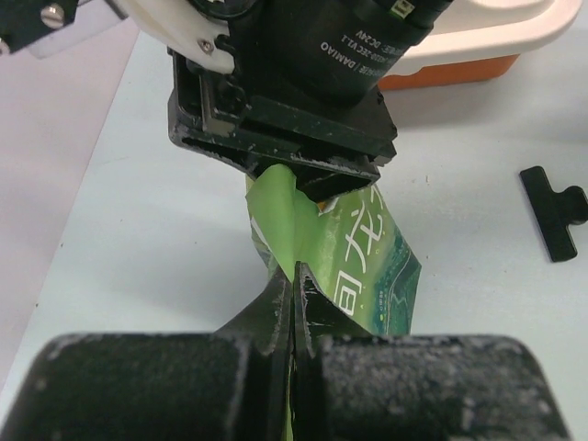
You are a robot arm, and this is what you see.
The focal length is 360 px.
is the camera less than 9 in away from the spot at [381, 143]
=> yes
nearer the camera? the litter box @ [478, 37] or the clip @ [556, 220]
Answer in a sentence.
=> The litter box @ [478, 37] and the clip @ [556, 220] differ in depth, and the closer of them is the litter box.
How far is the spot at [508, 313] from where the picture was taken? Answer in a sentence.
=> From the viewpoint of this photo, the spot at [508, 313] is 14.7 in away.
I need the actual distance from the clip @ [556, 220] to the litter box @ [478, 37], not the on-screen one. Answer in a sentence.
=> The distance of the clip @ [556, 220] from the litter box @ [478, 37] is about 8.2 in.
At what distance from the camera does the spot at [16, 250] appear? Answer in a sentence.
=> From where the picture was taken, the spot at [16, 250] is about 19.5 in away.
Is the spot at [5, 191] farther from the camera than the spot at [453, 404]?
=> yes
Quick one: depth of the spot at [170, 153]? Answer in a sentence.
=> Judging by eye, the spot at [170, 153] is 21.4 in from the camera.
